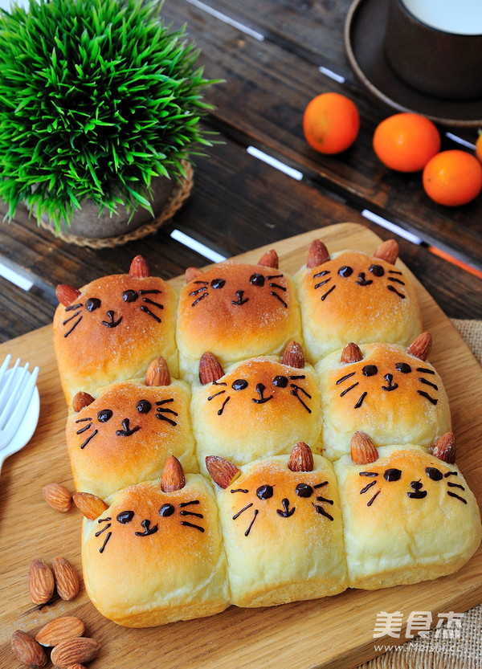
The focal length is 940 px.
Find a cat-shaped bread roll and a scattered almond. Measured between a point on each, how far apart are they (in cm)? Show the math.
Cat-shaped bread roll: pixel (154, 551), depth ≈ 41.5 cm
Scattered almond: pixel (60, 630), depth ≈ 43.8 cm
Offset in the image plane ≈ 6.2 cm
Depth offset = 43.8 - 41.5 = 2.3 cm
Total distance = √(offset in the image plane² + depth offset²) = √(6.2² + 2.3²) = 6.6 cm
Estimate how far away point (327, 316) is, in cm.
47.8
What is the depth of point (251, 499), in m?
0.427
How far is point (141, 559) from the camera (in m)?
0.414
